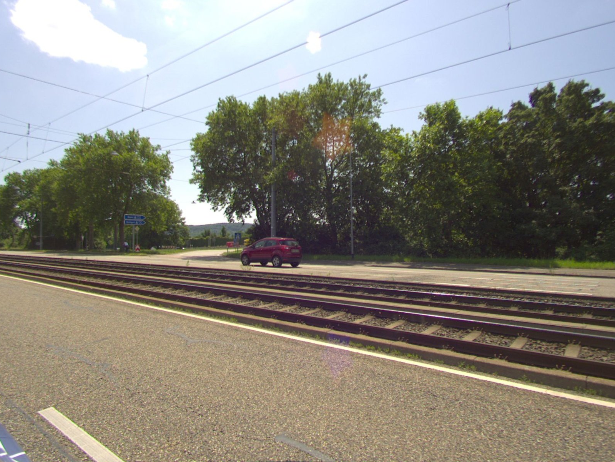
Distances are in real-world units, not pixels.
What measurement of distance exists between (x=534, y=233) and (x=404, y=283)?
48.6ft

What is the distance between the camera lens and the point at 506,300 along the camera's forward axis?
978 centimetres

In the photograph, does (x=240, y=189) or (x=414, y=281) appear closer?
(x=414, y=281)

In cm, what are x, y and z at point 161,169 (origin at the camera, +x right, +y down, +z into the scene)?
(-2188, -886, 5644)

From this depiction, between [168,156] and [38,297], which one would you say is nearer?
[38,297]

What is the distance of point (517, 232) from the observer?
83.7 feet

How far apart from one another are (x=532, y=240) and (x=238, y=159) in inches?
1050

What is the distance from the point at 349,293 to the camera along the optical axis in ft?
38.7

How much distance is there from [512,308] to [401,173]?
1961 cm

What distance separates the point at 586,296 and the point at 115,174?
49.0 m

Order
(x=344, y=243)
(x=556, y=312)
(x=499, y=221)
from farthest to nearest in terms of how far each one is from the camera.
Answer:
(x=344, y=243) → (x=499, y=221) → (x=556, y=312)

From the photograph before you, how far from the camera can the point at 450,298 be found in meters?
10.0

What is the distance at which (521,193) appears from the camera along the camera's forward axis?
1225 inches

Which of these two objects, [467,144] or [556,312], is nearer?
[556,312]

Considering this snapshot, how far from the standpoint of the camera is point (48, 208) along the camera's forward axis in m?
71.7

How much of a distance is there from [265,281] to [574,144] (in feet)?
69.5

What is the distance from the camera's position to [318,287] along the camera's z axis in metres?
12.6

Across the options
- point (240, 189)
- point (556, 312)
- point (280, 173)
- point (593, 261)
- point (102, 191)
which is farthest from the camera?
point (102, 191)

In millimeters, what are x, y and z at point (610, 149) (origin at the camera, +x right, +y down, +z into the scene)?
(18941, -4993, 24914)

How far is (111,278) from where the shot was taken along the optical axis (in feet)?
49.9

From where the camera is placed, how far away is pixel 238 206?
44.4m

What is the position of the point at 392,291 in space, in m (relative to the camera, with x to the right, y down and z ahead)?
(2.54, 1.75, 11.59)

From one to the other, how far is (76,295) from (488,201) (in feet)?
79.7
